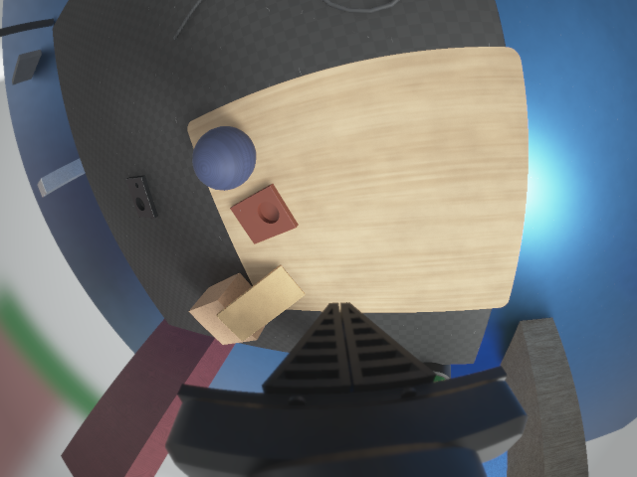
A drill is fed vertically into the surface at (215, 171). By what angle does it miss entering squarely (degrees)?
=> 21 degrees
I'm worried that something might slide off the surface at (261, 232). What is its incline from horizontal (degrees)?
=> 0 degrees
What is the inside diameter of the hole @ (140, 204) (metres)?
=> 0.026 metres
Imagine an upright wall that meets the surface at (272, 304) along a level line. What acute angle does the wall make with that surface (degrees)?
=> 52 degrees
